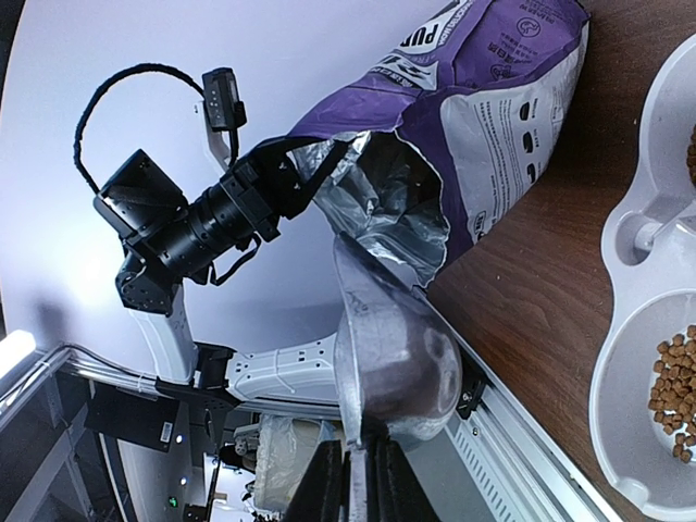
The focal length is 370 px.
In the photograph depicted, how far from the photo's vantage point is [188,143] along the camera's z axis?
56.5 cm

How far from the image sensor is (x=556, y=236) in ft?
1.083

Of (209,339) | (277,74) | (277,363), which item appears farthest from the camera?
(209,339)

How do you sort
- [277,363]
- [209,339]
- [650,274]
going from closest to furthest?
1. [650,274]
2. [277,363]
3. [209,339]

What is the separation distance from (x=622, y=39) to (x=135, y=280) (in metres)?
0.517

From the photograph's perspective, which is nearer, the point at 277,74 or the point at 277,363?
the point at 277,363

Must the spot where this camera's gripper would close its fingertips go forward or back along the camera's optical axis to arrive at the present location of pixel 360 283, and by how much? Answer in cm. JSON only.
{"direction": "forward", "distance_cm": 2.0}

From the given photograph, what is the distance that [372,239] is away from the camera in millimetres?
304

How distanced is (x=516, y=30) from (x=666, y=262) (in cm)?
22.7

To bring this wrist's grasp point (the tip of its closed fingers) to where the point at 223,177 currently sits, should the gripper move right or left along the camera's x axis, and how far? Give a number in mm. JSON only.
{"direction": "left", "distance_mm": 102}

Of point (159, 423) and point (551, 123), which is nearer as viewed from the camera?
point (551, 123)

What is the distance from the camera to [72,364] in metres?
0.632

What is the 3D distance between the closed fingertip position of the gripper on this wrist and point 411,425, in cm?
1.7

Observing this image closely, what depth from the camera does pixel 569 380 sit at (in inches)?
10.98

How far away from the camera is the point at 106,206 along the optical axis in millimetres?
266

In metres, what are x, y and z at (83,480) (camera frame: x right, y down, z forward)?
(-3.321, 2.726, 3.119)

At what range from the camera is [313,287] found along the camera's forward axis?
690mm

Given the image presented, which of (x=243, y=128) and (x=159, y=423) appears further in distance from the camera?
(x=159, y=423)

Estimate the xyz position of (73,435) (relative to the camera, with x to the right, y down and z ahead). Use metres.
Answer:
(-3.141, 1.987, 2.985)

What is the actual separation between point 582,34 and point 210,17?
585mm

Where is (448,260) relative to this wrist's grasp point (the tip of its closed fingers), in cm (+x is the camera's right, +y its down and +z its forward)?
(6.7, -5.3, 16.6)

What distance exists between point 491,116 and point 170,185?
0.265 meters

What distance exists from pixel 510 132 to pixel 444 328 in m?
0.198

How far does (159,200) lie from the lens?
28.4 centimetres

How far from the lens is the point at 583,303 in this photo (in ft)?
0.918

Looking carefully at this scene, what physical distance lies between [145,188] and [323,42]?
0.454 metres

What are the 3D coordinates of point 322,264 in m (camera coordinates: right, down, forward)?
(-0.056, 0.011, 0.677)
